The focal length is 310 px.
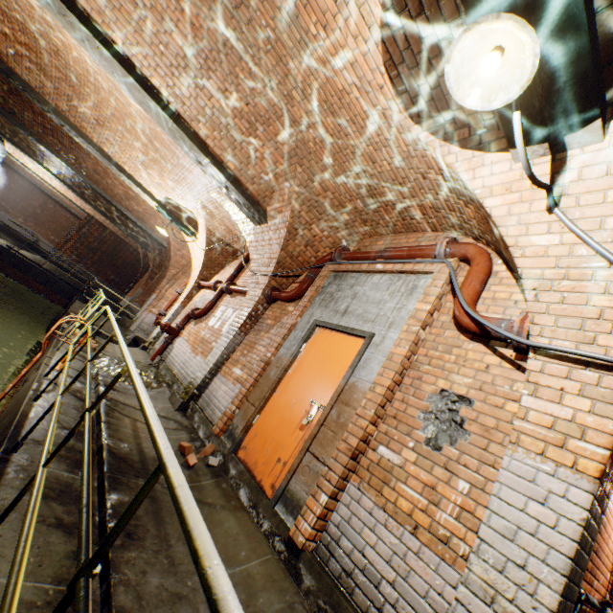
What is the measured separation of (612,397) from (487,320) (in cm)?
105

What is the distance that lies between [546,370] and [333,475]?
6.54ft

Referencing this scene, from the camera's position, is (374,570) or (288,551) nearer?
(374,570)

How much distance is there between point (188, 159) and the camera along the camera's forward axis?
664cm

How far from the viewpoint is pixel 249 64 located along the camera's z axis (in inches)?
152

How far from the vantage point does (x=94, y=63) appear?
18.4 ft

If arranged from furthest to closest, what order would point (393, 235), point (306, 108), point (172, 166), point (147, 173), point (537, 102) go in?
1. point (147, 173)
2. point (172, 166)
3. point (393, 235)
4. point (306, 108)
5. point (537, 102)

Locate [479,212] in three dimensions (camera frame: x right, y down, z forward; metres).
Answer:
(1.75, -0.96, 3.11)

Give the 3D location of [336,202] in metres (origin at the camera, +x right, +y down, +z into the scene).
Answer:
(0.50, -1.72, 5.08)

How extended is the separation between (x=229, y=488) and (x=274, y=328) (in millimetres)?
2722

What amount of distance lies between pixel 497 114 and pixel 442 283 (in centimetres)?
167

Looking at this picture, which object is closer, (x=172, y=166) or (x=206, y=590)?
(x=206, y=590)

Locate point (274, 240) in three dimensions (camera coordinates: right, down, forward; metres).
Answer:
(-0.64, -1.31, 6.12)

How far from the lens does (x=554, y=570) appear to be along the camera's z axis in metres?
1.69

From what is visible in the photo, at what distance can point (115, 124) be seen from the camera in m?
7.45

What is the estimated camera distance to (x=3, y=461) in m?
2.53

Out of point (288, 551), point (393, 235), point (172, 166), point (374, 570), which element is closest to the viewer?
point (374, 570)

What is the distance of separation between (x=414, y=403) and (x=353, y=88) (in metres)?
3.37

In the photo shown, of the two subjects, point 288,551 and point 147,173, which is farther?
point 147,173

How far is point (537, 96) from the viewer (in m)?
2.13

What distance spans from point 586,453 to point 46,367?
6605mm

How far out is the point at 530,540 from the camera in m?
1.81

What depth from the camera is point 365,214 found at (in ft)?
16.4
